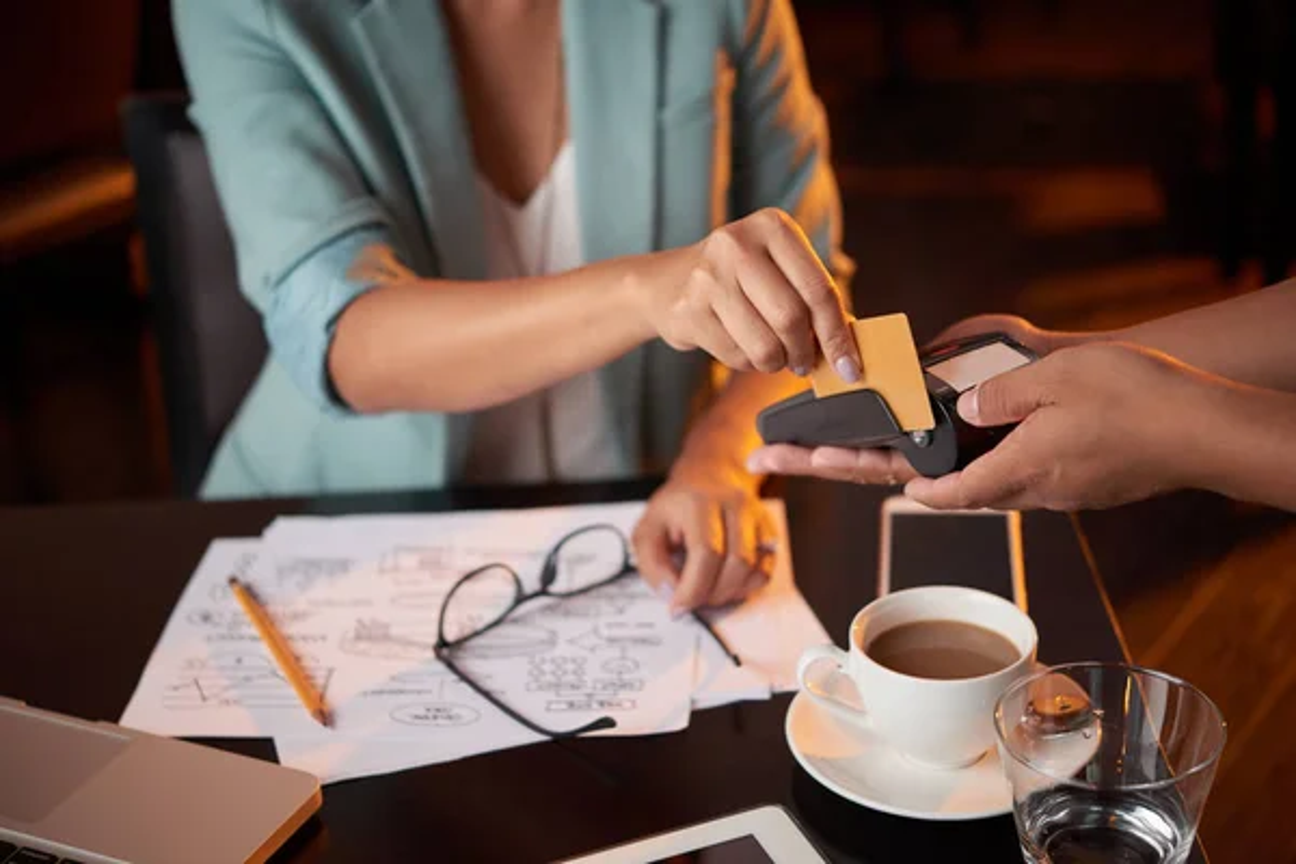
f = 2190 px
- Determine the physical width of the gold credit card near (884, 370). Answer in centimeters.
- Looks like 6.9 cm.
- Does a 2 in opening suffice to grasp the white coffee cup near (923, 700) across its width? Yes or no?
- No.
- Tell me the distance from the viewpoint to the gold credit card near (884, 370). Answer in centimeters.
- It's about 123.8 cm away.
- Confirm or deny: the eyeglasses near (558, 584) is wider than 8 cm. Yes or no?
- Yes.
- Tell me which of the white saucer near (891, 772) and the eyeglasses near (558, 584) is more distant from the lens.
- I think the eyeglasses.
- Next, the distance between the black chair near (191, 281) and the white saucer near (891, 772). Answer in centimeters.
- Straight line: 73.1 cm.
